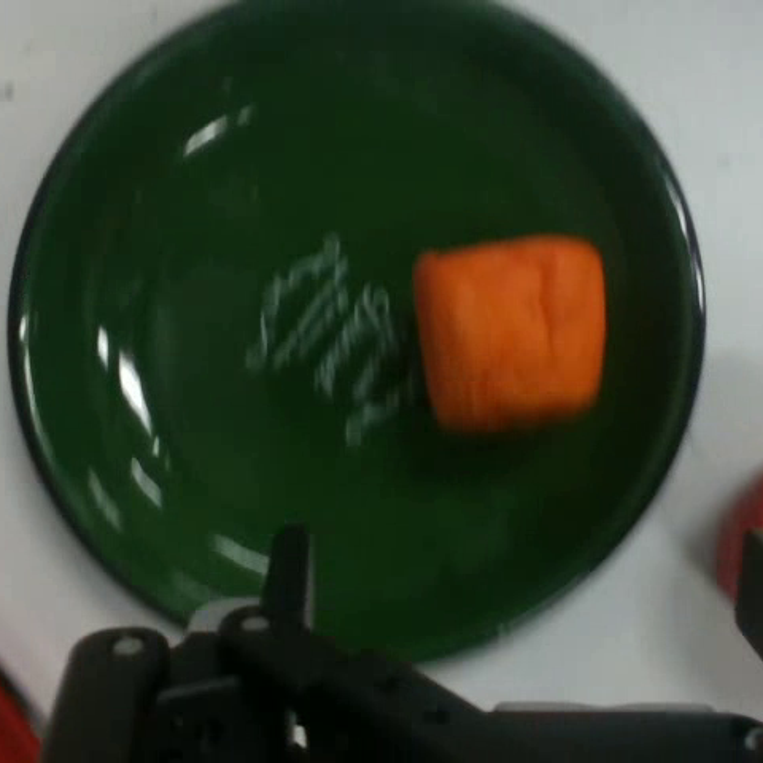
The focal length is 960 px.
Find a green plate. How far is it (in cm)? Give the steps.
Position in the image: (218, 382)
Endpoints: (18, 259), (699, 371)
Span in the image = sqrt((699 - 18)^2 + (371 - 259)^2) = 690 px
Actual span: about 22.6 cm
Distance from the camera = focal length * actual span / span in the image = 960 * 22.6 / 690 = 31.4 cm
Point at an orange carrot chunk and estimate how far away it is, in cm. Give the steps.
Position in the image: (511, 310)
Endpoints: (421, 348), (605, 320)
Span in the image = sqrt((605 - 421)^2 + (348 - 320)^2) = 186 px
Actual span: about 5.5 cm
Distance from the camera = focal length * actual span / span in the image = 960 * 5.5 / 186 = 28.4 cm
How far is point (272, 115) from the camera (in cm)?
34.7
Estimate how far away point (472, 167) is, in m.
0.340
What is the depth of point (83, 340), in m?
0.336
